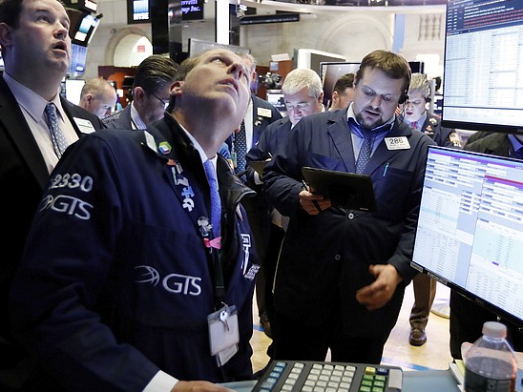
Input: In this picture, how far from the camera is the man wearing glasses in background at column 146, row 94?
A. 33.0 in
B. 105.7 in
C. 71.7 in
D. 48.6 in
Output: B.
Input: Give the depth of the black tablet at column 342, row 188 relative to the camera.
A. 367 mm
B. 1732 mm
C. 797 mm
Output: B.
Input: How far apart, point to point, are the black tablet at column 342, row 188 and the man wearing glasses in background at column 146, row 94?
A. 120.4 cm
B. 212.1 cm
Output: A.
